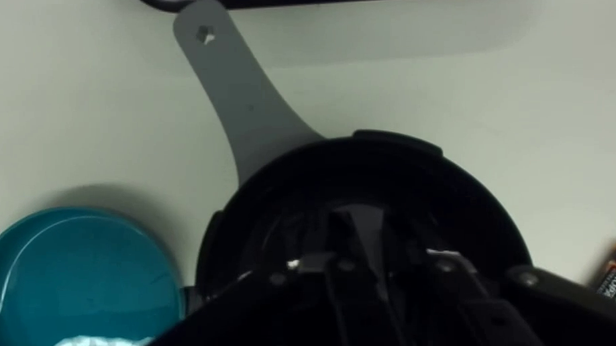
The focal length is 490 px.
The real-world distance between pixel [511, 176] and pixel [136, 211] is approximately 22.0 centimetres.
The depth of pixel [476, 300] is 10.7 centimetres.
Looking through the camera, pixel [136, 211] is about 28.0 centimetres away.
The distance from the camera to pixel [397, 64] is 29.0 centimetres.
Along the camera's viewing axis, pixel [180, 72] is 28.0 centimetres out.
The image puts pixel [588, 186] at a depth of 30.0 centimetres.
